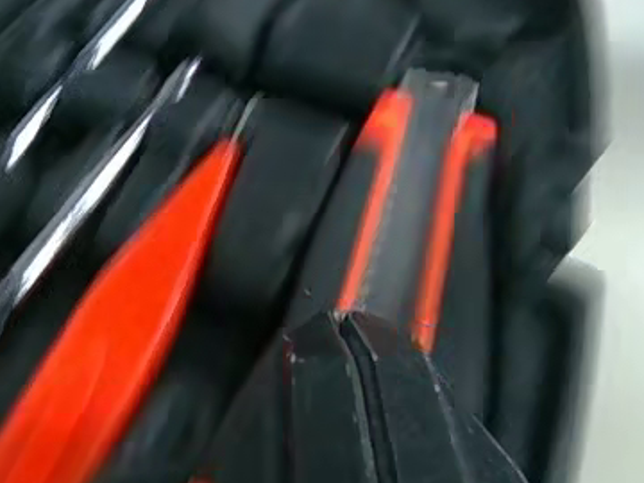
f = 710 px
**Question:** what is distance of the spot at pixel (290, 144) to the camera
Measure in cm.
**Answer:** 15.4 centimetres

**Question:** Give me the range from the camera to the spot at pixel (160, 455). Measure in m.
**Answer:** 0.104 metres

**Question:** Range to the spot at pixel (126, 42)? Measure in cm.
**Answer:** 16.8 centimetres

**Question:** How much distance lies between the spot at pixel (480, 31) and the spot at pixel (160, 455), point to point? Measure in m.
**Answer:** 0.150 metres

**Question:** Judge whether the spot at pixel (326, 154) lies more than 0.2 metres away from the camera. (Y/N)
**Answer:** N

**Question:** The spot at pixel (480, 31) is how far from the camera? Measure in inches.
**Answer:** 8.0 inches

